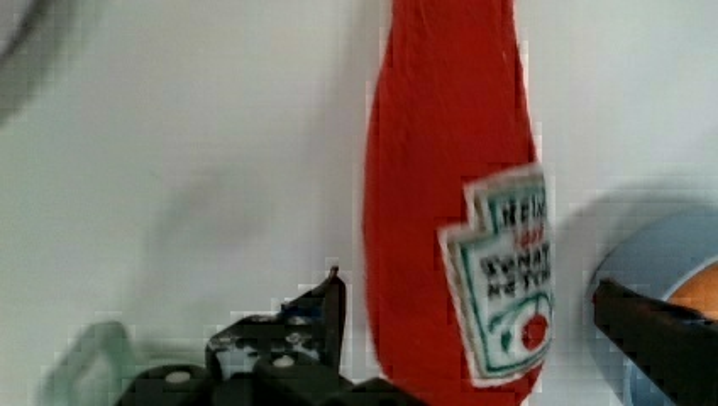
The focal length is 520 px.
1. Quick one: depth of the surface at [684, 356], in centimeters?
about 12.4 centimeters
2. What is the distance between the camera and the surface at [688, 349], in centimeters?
about 12.2 centimeters
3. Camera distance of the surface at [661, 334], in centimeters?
about 13.3 centimeters
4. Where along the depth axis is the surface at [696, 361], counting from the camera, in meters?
about 0.119 meters
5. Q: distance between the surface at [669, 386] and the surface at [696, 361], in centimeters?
about 1.4 centimeters
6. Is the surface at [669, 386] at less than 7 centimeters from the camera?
no
